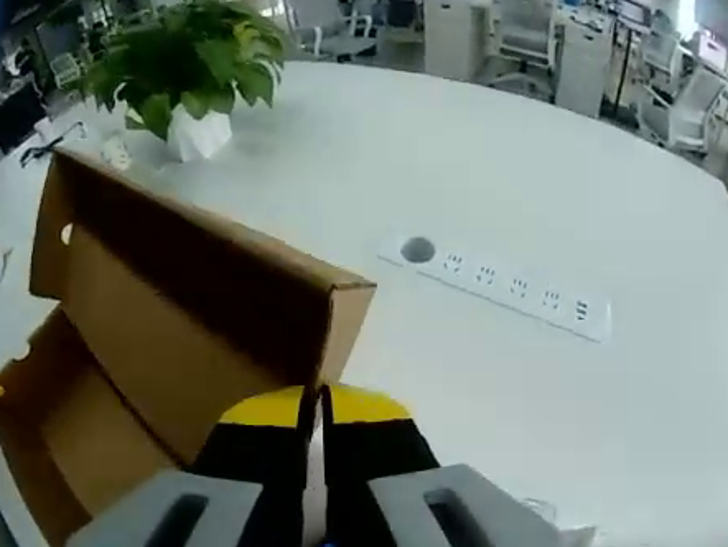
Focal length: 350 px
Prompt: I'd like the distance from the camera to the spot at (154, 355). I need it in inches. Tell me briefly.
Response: Maybe 7.6 inches.

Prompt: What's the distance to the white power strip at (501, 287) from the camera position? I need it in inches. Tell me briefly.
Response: 14.7 inches, roughly.

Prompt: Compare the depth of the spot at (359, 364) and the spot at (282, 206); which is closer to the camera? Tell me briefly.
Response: The spot at (359, 364) is in front.

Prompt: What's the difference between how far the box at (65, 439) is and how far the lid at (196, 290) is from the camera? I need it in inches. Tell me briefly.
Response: The box at (65, 439) is 2.5 inches farther back.

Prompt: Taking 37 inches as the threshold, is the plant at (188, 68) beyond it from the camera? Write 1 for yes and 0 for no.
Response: 0

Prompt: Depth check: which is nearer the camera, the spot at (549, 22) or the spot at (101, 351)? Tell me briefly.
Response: The spot at (101, 351) is closer to the camera.

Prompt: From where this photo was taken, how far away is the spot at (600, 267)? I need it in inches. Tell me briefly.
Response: The spot at (600, 267) sits about 14.9 inches away.

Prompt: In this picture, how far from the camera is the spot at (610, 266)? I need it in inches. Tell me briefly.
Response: Roughly 15.0 inches.

